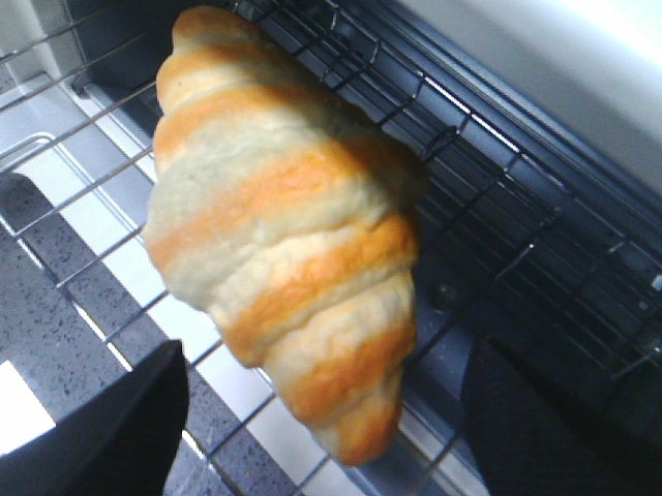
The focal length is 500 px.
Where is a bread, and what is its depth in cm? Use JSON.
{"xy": [279, 229], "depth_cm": 12.1}
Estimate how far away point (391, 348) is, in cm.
13.0
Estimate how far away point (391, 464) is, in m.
0.182
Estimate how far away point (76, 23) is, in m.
0.211
